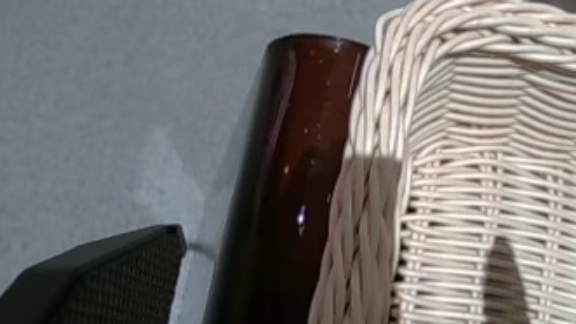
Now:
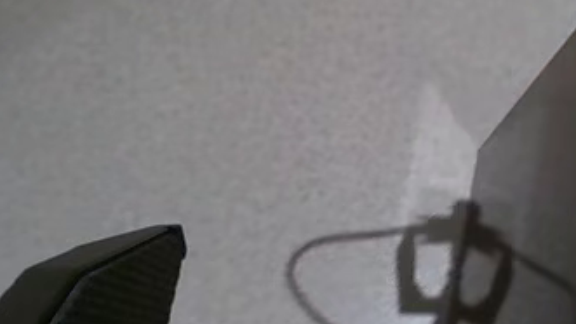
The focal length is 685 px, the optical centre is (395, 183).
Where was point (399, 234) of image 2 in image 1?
hidden
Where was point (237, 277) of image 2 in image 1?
out of view
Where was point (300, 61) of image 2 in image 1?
[11, 94]
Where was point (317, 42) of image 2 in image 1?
[33, 74]
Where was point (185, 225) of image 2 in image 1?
out of view
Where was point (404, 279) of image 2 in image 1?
out of view
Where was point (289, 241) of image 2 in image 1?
out of view
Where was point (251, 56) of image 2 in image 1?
out of view
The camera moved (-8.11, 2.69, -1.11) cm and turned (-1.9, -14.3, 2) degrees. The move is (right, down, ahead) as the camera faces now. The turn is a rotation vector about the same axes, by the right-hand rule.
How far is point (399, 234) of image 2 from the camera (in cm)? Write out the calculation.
In image 1: hidden, so can't triangulate
Depth by eye ~ 58.2 cm
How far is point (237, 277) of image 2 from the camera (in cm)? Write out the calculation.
In image 1: out of view, so can't triangulate
Depth by eye ~ 58.1 cm
